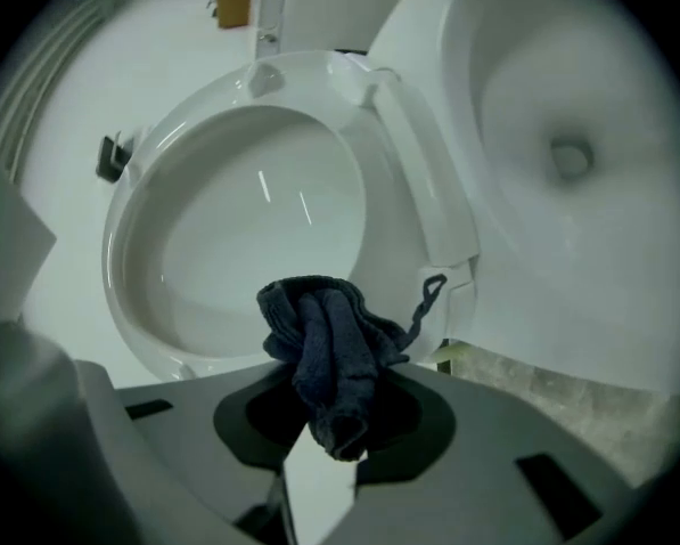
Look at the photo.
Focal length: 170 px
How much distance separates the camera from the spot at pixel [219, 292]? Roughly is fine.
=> 159mm
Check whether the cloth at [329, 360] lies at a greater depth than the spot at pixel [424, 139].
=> Nope
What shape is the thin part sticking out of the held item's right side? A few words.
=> A narrow loop
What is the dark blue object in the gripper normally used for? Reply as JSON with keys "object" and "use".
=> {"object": "cloth", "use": "wiping and cleaning"}
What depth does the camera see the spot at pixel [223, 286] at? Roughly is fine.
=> 159mm
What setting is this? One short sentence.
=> This is a bathroom with a white toilet.
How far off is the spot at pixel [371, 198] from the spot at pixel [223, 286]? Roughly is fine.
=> 169mm
